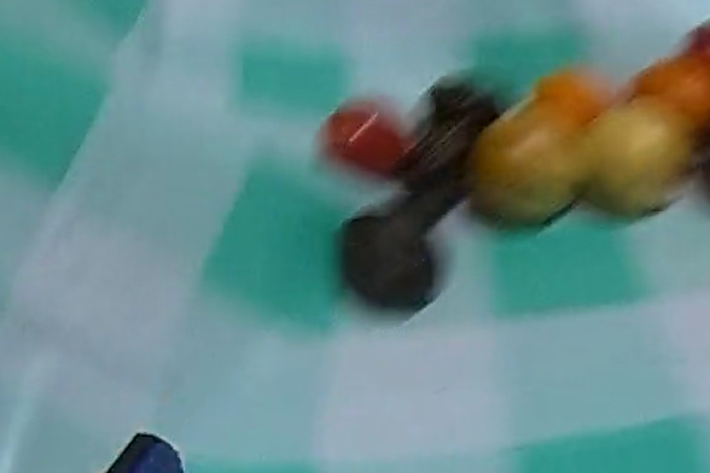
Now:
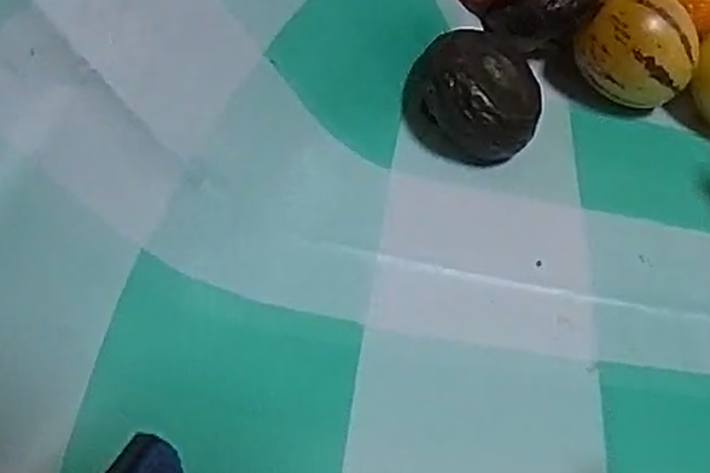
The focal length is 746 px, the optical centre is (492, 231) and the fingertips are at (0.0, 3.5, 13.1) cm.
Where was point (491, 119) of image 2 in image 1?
[401, 274]
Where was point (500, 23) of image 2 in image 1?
[404, 187]
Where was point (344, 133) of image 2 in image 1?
[285, 314]
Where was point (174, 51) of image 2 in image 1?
[124, 300]
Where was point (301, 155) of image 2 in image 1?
[254, 342]
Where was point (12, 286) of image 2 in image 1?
out of view
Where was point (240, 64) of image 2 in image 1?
[182, 290]
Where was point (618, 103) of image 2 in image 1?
[526, 218]
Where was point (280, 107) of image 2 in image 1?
[226, 310]
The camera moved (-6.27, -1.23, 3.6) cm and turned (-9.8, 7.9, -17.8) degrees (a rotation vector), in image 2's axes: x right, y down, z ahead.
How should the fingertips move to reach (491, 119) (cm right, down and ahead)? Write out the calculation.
Match in image 1: (401, 274)
Lens distortion: small
Without the rotation = (401, 274) rotated by (9.8, -7.9, 17.8) degrees = (305, 100)
Disparity in x = 305 - 491 = -186 px
Pixels from centre = 305 - 492 = -187 px
Depth = (focal length * move right - pixels from centre * move ahead) / disparity = (746 * (-6.27) - (-187) * 3.6) / (-186) = (-4677.42 - (-673.2)) / (-186) = -4004.22 / (-186) = 21.5 cm
Right of the camera = (x - centre x) * depth / focal length = (491 - 492) * 21.5 / 746 = 0.0 cm
Down from the camera = (y - centre y) * depth / focal length = (119 - 231) * 21.5 / 746 = -3.2 cm
From the fingertips = (right, down, depth) - fingertips = (0.0, -3.2, 21.5) - (0.0, 3.5, 13.1) = (0.0, -6.7, 8.4) cm
Between the fingers? no
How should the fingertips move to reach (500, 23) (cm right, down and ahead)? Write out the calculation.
Match in image 1: (404, 187)
Lens distortion: small
Without the rotation = (404, 187) rotated by (9.8, -7.9, 17.8) degrees = (334, 13)
Disparity in x = 334 - 500 = -166 px
Pixels from centre = 334 - 492 = -158 px
Depth = (focal length * move right - pixels from centre * move ahead) / disparity = (746 * (-6.27) - (-158) * 3.6) / (-166) = (-4677.42 - (-568.8)) / (-166) = -4108.62 / (-166) = 24.8 cm
Right of the camera ≈ 0.3 cm
Down from the camera ≈ -7.1 cm
From the fingertips = (right, down, depth) - fingertips = (0.3, -7.1, 24.8) - (0.0, 3.5, 13.1) = (0.3, -10.6, 11.7) cm
Between the fingers? no
